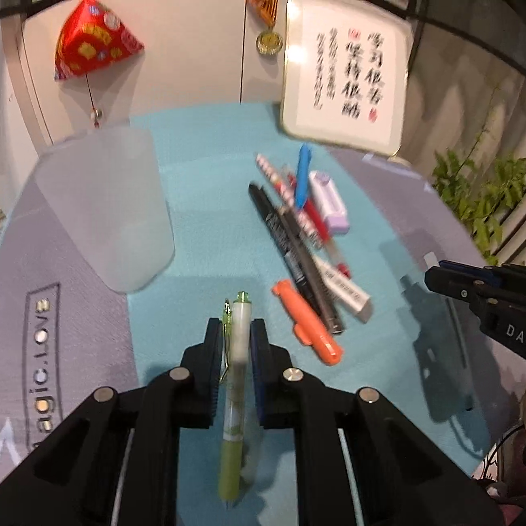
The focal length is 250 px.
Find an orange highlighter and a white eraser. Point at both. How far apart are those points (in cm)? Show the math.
Orange highlighter: at (309, 324), depth ≈ 15.0 cm
White eraser: at (345, 289), depth ≈ 16.5 cm
Gap in the image plane ≈ 3.7 cm
Depth gap = 16.5 - 15.0 = 1.5 cm
Total distance = √(gap in the image plane² + depth gap²) = √(3.7² + 1.5²) = 4.0 cm
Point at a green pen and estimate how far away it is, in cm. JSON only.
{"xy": [238, 364], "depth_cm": 11.8}
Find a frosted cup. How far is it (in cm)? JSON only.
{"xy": [109, 211], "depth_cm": 10.9}
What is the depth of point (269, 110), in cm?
35.7
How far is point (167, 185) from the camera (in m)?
0.233
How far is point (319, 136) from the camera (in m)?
0.296
